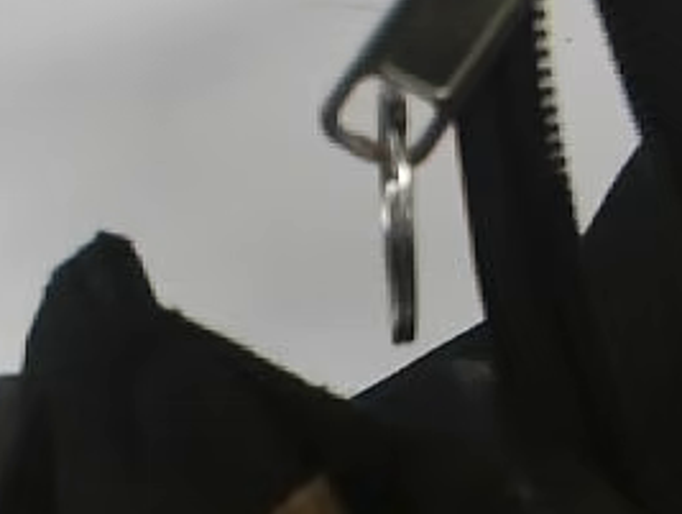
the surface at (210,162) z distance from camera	36 centimeters
